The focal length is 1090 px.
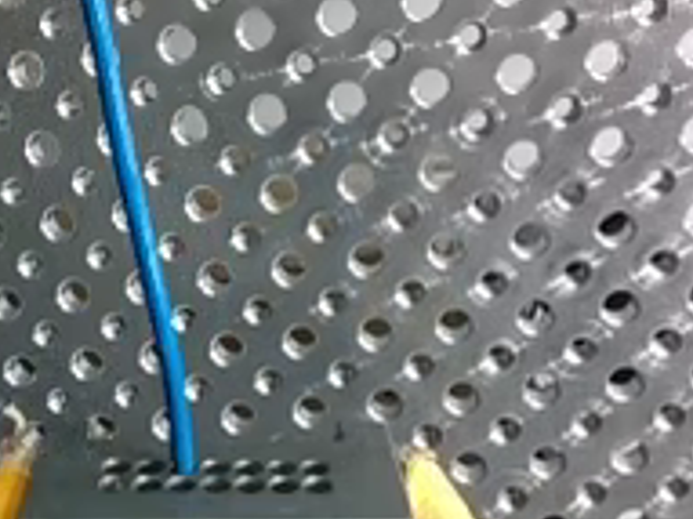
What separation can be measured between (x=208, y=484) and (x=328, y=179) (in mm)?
171

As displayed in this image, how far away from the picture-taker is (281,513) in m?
0.111

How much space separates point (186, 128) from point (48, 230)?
47mm

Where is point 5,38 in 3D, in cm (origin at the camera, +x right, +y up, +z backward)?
(-8.7, 5.7, -27.5)

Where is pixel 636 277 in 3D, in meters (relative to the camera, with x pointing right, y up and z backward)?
(0.071, -0.005, -0.283)

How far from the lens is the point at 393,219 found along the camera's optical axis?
28.3 centimetres

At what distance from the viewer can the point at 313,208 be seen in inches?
11.11

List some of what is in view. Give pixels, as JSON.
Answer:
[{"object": "blue cable", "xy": [132, 208]}]

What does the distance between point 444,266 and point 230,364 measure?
0.062 meters

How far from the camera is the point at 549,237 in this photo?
0.924 feet

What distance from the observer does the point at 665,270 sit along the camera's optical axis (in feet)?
0.929

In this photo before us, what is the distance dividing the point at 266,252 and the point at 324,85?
0.045 meters

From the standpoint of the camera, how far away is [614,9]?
0.268 m

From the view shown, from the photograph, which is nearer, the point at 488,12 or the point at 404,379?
the point at 488,12

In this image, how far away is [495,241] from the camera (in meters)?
0.282

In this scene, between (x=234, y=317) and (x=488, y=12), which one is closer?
(x=488, y=12)

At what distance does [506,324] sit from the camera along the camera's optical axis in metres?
0.287
